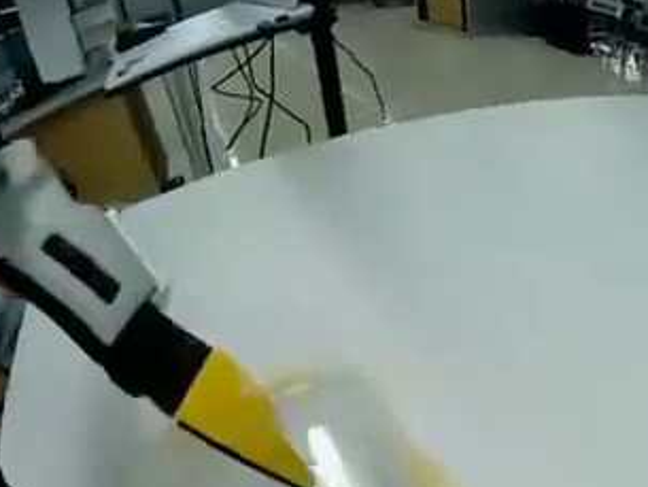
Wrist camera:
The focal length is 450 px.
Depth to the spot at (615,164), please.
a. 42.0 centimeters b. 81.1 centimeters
a
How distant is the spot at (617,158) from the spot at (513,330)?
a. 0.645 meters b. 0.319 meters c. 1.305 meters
b
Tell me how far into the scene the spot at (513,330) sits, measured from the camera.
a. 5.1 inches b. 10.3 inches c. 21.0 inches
b
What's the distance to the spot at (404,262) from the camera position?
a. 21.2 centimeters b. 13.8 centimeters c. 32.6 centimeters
c
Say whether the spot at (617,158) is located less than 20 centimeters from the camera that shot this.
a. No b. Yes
a
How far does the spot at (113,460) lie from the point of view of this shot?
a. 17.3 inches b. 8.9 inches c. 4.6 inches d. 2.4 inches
b
